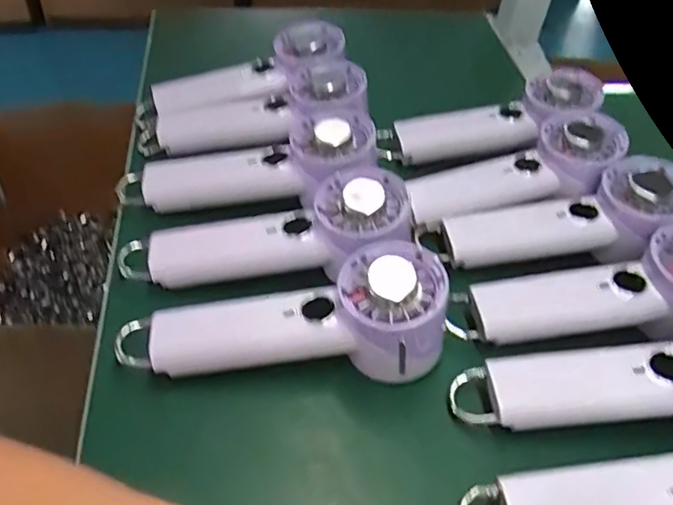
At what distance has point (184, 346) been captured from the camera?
13.26 inches

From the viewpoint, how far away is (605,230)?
412 mm

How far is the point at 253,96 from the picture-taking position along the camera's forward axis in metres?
0.486

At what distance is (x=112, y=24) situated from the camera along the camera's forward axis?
6.053 feet

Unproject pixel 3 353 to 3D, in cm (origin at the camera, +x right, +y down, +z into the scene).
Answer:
(-39.7, 12.0, 68.9)

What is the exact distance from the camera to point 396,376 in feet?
1.134

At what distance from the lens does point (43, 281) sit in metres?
1.062

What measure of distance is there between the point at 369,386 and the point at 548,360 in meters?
0.107

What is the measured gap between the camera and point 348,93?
46.8cm

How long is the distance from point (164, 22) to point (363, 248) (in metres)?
0.469

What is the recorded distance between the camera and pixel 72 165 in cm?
104.2

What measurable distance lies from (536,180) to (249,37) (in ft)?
1.698

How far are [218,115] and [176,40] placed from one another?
11.34 inches

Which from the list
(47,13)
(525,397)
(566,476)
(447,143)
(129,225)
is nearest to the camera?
(566,476)

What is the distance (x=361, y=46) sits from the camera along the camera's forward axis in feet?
1.697

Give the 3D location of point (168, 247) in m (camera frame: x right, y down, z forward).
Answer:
(-0.111, -0.003, 0.384)

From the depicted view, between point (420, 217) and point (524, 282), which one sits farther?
point (420, 217)

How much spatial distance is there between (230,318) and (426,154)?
0.235 metres

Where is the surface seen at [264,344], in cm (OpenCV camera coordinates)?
(-4.2, 5.4, 33.7)

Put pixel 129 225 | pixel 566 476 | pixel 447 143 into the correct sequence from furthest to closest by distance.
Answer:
1. pixel 447 143
2. pixel 129 225
3. pixel 566 476

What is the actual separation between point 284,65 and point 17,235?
87.1 cm

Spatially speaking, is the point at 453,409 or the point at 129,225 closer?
the point at 453,409
